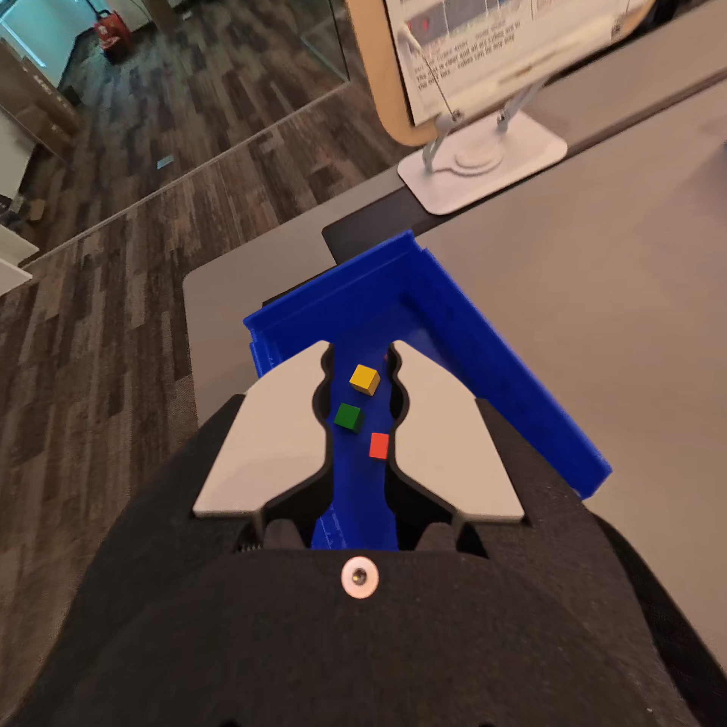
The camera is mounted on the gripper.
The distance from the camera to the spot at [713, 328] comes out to 31 centimetres.
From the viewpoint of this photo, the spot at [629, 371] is 31 centimetres away.
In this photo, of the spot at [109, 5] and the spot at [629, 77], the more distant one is the spot at [109, 5].
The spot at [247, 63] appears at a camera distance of 300 centimetres.
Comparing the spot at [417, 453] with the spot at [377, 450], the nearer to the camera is the spot at [417, 453].
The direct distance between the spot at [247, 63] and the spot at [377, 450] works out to 421 centimetres.
